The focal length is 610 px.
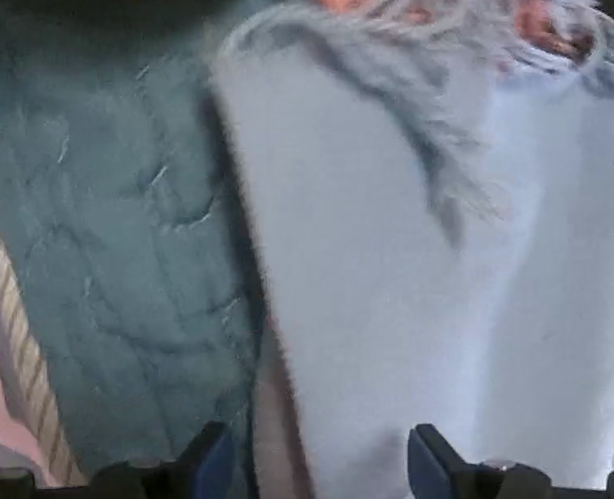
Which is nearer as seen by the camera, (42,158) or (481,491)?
(481,491)

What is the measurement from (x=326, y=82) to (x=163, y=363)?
10.3 centimetres

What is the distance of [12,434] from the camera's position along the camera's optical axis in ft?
0.871

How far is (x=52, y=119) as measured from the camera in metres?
0.184

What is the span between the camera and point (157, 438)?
0.181 m

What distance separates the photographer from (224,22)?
19.7 cm

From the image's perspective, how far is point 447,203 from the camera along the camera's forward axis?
21.0 centimetres

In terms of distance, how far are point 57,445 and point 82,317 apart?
0.043 meters

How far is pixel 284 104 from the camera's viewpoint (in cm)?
18.5

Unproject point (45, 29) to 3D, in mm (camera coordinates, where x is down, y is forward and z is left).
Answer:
(-76, 183, 89)

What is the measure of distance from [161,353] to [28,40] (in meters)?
0.115

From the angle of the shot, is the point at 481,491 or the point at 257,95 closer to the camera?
the point at 481,491

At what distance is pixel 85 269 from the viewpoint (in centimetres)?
18.5

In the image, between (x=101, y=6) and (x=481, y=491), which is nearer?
(x=481, y=491)

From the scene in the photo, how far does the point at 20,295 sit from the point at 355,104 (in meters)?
0.128

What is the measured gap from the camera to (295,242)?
0.181 metres

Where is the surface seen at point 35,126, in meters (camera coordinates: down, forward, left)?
(-0.042, 0.184, 0.090)
